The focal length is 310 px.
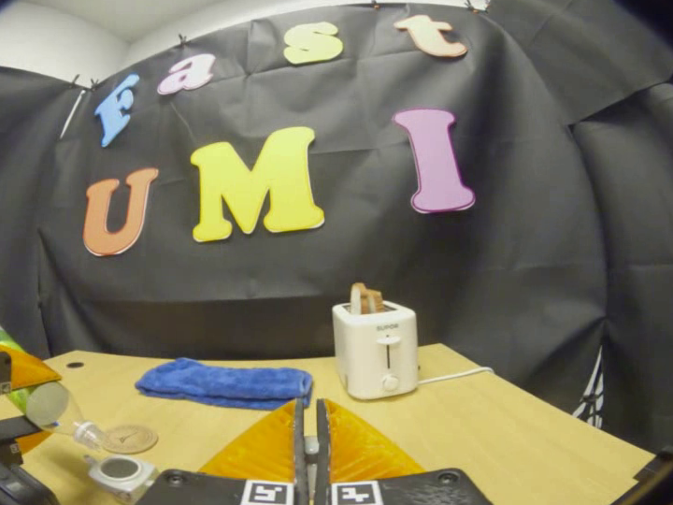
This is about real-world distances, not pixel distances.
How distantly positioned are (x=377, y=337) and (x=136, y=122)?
1074 mm

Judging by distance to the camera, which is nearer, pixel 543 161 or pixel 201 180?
pixel 543 161

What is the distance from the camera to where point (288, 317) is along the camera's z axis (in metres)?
0.674

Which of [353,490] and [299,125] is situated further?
[299,125]

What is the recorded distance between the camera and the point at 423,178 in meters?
0.645

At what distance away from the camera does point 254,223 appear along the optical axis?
27.88 inches

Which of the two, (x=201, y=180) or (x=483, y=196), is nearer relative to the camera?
(x=483, y=196)

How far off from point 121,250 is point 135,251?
2.27 inches

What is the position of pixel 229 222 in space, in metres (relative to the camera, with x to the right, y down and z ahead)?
(-0.267, -0.089, 0.716)

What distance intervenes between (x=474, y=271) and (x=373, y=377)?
1.226ft

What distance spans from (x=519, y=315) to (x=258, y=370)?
0.600 metres

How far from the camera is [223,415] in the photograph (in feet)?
1.290

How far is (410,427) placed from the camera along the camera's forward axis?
13.01 inches

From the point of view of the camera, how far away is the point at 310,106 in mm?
742

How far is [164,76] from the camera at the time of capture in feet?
2.670

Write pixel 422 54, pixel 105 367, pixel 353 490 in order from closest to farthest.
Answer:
pixel 353 490
pixel 105 367
pixel 422 54

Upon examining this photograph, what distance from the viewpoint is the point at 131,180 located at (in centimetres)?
74.9

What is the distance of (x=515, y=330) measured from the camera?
599 mm

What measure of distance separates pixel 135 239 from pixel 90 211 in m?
0.262

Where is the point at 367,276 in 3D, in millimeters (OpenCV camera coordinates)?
(71, 60, 671)

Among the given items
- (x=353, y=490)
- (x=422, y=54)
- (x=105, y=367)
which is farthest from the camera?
(x=422, y=54)

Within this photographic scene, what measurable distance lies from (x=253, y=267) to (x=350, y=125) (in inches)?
18.77

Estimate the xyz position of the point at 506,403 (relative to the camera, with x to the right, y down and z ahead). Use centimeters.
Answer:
(25.9, 24.7, 34.0)
